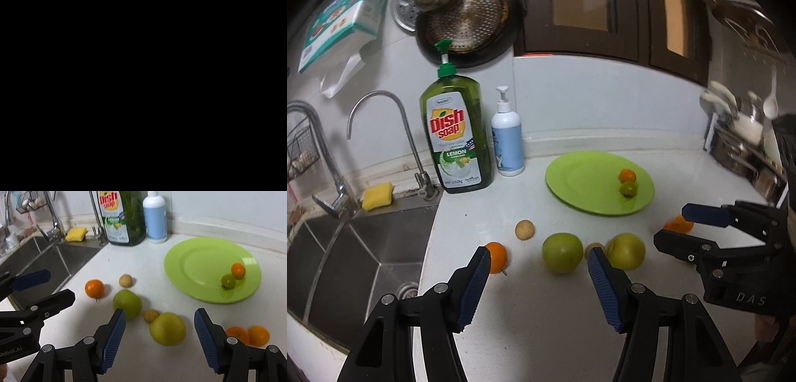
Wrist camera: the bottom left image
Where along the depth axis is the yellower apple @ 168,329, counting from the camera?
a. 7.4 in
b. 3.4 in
a.

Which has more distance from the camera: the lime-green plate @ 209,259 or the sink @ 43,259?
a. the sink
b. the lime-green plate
a.

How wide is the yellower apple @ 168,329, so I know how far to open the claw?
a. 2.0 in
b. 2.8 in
a.

